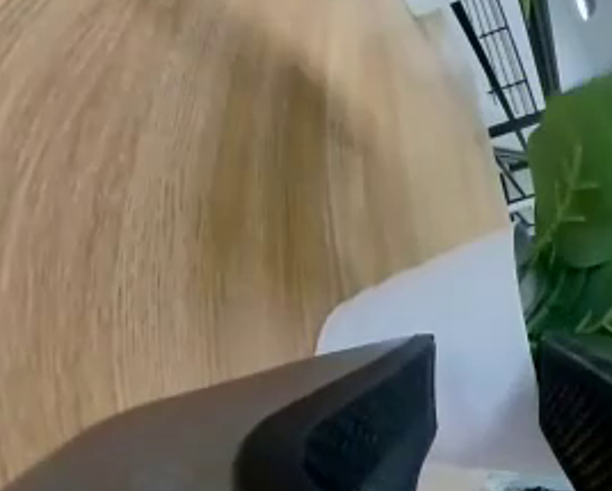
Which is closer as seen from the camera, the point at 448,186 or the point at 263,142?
the point at 263,142

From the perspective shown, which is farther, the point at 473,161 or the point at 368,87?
the point at 473,161

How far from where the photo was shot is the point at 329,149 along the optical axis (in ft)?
0.688

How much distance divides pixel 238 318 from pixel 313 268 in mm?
50

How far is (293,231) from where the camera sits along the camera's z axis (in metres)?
0.174

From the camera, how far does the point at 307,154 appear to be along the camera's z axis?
0.632 feet

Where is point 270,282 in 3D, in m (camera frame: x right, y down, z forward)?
(-0.015, 0.015, 0.158)

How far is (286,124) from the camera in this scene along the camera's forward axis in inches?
7.20

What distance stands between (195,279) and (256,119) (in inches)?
3.11

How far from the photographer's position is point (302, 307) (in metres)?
0.169

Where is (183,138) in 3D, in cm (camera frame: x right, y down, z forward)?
(-4.8, -3.8, 13.7)

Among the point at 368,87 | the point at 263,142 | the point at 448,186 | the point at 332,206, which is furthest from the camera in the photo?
the point at 448,186

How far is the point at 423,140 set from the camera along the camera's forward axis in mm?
341

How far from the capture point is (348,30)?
0.833 ft

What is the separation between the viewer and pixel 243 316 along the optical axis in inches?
5.69

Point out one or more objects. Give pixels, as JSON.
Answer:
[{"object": "plain white pot", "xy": [439, 327]}]

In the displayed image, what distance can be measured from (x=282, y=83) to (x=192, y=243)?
10.1 cm

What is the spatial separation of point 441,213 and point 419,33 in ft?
0.936
